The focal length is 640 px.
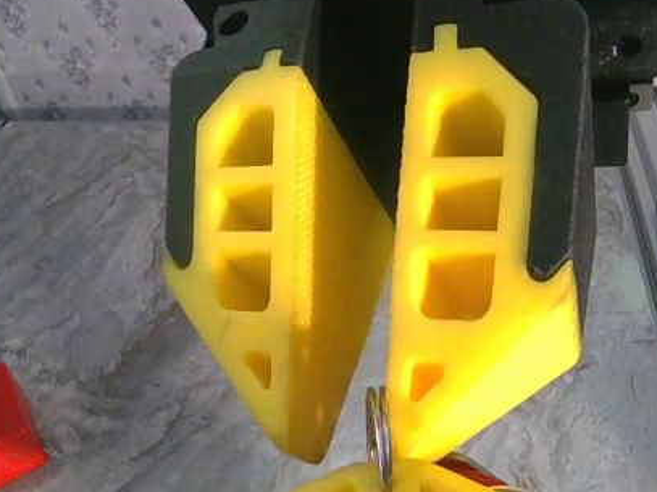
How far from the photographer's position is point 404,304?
3.61 inches

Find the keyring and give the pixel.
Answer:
(380,429)

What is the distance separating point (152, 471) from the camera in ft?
1.088

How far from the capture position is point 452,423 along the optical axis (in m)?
0.090

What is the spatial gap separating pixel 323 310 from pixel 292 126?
31mm

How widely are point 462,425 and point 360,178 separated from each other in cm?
5.5

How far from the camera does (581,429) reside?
316 millimetres

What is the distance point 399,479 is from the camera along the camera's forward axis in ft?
0.268

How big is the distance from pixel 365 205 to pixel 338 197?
0.015 metres

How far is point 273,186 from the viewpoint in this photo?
0.338 ft

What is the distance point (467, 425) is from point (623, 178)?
467 mm

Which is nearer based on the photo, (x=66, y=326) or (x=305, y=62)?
(x=305, y=62)

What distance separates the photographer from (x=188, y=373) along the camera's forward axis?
38.6 cm

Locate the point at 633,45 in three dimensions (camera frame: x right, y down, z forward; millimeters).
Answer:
(58, -38, 117)

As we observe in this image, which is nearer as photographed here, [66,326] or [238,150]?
[238,150]

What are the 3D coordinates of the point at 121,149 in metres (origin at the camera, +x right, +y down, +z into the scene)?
(-0.204, -0.096, 0.645)

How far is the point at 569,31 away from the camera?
0.283 ft

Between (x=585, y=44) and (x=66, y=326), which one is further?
(x=66, y=326)
